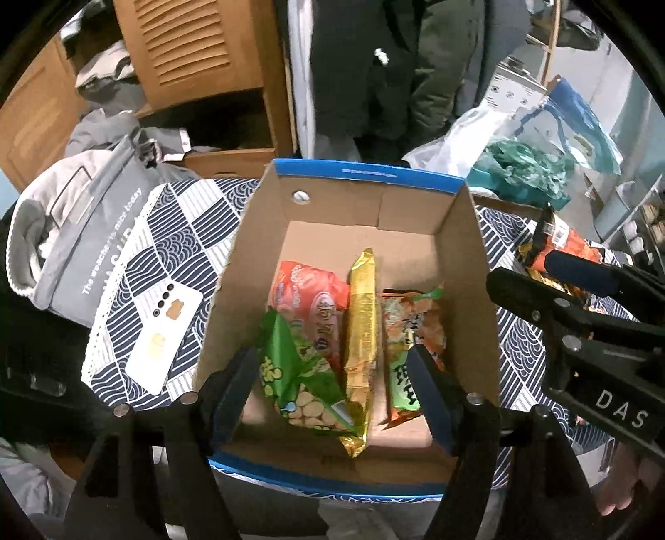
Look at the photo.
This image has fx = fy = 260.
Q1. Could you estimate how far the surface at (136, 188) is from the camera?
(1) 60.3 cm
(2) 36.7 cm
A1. (2)

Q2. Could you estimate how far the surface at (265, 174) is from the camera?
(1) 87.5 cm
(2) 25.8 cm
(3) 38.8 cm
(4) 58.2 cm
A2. (2)

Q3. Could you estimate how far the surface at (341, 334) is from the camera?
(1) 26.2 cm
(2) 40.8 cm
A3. (1)

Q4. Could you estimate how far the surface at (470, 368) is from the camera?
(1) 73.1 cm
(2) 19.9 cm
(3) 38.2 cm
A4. (2)

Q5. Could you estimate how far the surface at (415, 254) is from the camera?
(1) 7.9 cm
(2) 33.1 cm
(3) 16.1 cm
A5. (2)

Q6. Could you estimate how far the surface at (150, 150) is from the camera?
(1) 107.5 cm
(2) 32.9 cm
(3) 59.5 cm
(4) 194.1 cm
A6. (3)

